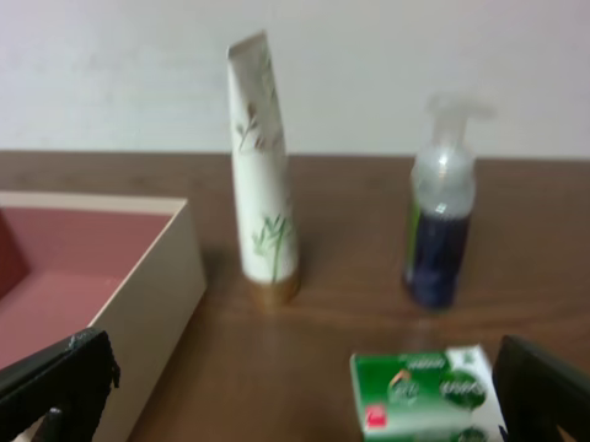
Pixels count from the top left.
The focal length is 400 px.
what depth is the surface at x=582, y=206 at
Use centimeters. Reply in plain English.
From the viewpoint of this photo, the surface at x=582, y=206 is 45.1 cm away.

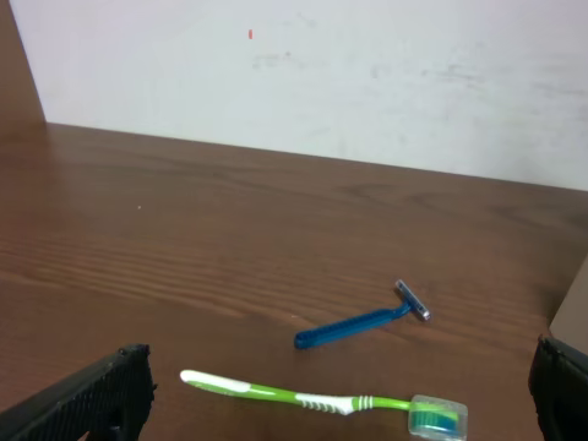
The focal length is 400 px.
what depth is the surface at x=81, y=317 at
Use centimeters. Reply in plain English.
From the viewpoint of this photo, the surface at x=81, y=317 is 32.9 cm away.

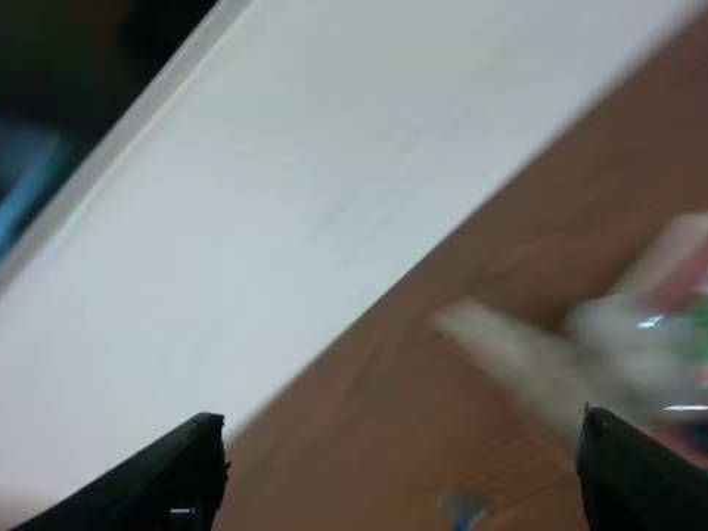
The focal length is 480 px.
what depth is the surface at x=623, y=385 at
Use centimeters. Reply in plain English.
From the viewpoint of this photo, the surface at x=623, y=385 is 27.9 cm away.

